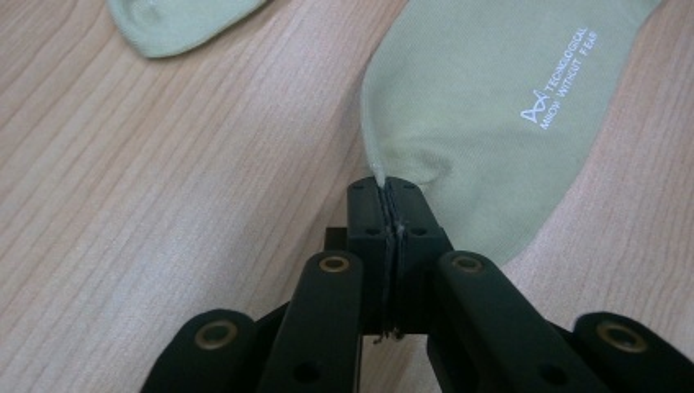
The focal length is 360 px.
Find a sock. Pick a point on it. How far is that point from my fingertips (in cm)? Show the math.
Where the fingertips would meet: at (377, 220), depth ≈ 11.4 cm
Sock: at (490, 79), depth ≈ 10.7 cm
Ahead = object depth - fingertip depth = 10.7 - 11.4 = -0.7 cm
Right of the fingertips ≈ 3.4 cm
Down from the fingertips ≈ -4.3 cm
Total distance = √(ahead² + right² + down²) = √((-0.7)² + 3.4² + (-4.3)²) = 5.5 cm
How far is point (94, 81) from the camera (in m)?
0.125
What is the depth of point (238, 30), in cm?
13.0
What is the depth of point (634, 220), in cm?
11.5
